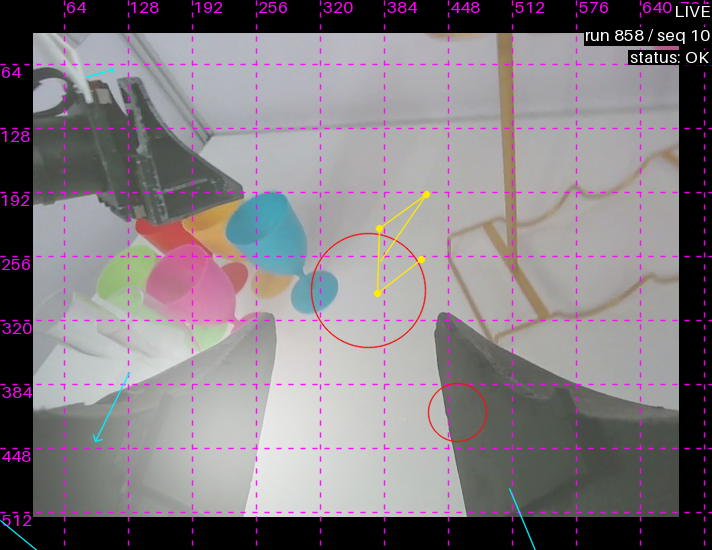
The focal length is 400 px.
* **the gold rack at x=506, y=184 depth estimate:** 36 centimetres
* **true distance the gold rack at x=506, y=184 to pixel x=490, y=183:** 25 centimetres
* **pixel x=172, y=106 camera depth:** 92 centimetres
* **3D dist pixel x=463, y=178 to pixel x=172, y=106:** 72 centimetres
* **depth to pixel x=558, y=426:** 6 centimetres
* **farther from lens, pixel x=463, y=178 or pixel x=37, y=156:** pixel x=463, y=178
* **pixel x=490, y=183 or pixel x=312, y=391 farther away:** pixel x=490, y=183
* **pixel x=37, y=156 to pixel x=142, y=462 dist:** 28 centimetres
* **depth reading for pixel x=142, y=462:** 6 centimetres
